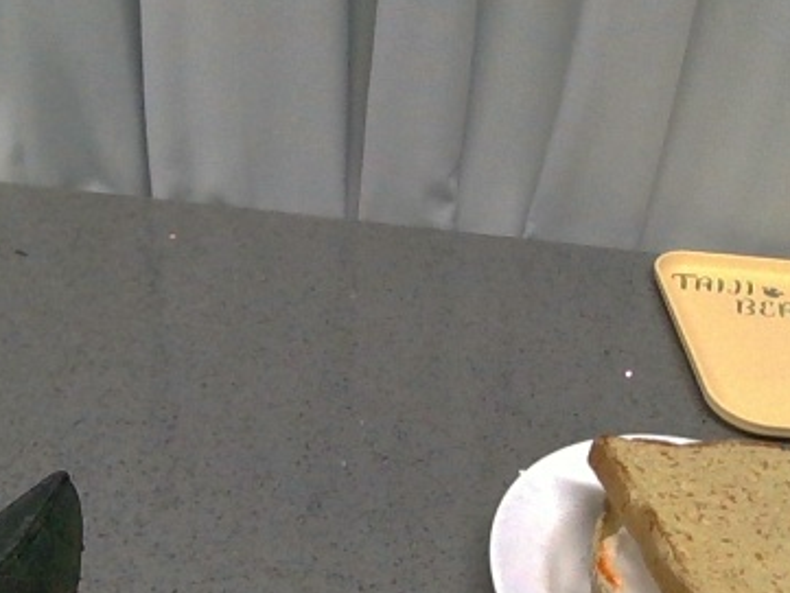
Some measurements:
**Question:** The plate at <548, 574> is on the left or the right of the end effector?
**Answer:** right

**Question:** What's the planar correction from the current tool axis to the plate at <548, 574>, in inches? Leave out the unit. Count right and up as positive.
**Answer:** 3.1, -9.0

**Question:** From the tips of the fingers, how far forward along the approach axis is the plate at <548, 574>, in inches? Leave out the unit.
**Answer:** 8.7

